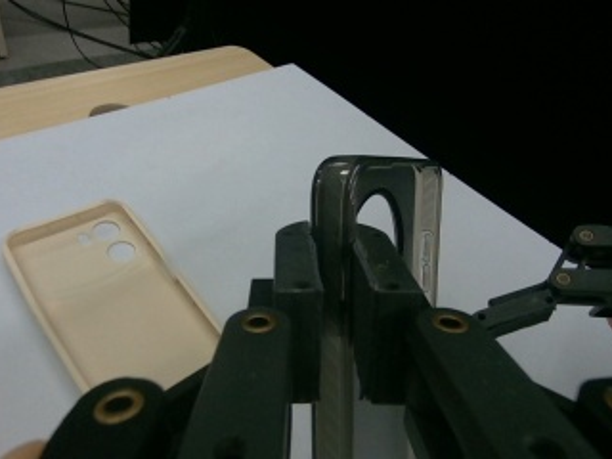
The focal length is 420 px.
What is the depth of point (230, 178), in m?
0.365
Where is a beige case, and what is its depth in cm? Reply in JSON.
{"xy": [129, 326], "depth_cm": 24.9}
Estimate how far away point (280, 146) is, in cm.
41.6
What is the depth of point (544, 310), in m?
0.169
